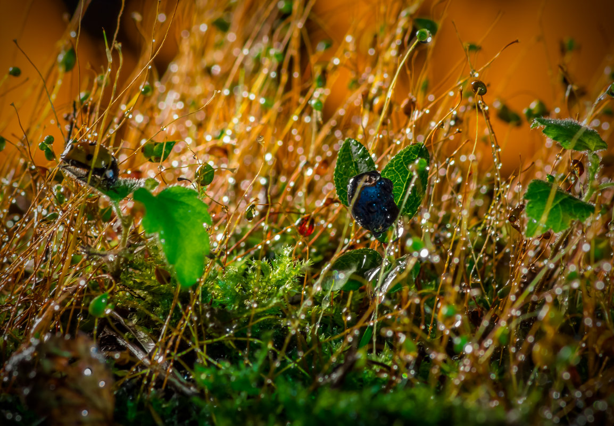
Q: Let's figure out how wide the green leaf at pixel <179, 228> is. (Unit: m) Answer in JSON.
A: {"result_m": 0.008}
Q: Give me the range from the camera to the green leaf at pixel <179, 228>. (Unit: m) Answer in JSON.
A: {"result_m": 0.062}
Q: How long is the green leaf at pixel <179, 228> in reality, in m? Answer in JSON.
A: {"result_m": 0.012}
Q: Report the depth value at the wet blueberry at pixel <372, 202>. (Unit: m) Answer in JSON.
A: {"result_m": 0.069}
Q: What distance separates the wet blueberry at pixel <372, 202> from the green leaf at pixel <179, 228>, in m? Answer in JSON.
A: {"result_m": 0.026}
